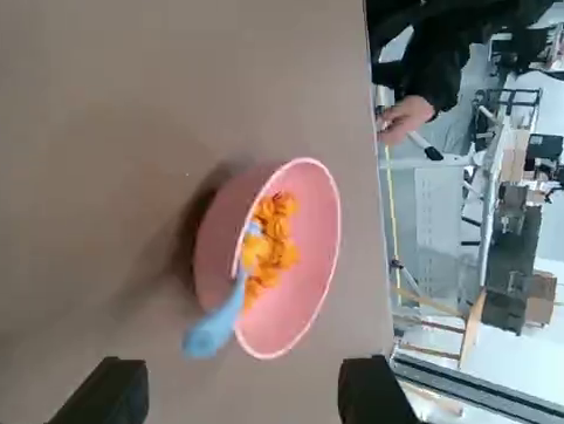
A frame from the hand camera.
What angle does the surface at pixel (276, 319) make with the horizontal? ~69°
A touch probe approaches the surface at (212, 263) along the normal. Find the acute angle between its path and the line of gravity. ~70°
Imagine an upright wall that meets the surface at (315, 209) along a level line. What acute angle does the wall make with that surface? ~16°
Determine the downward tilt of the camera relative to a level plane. ~30°
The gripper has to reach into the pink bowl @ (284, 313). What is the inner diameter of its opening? ~12.7 cm
